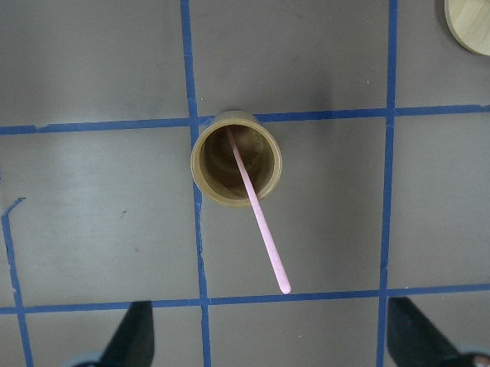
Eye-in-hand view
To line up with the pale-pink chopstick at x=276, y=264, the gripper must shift right.
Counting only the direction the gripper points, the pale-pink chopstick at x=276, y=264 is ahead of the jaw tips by 4.5 inches.
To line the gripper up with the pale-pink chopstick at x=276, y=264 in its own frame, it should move 0.6 inches right and 0.9 inches down.
